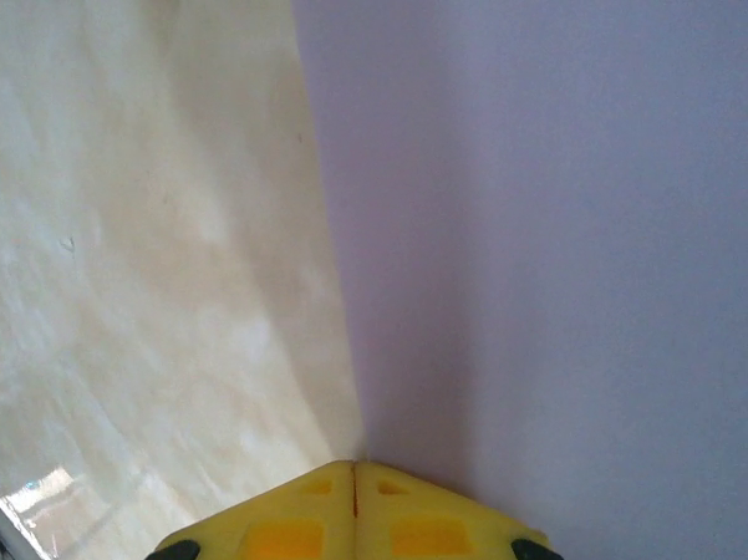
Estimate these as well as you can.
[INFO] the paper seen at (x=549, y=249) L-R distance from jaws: right: 25 mm
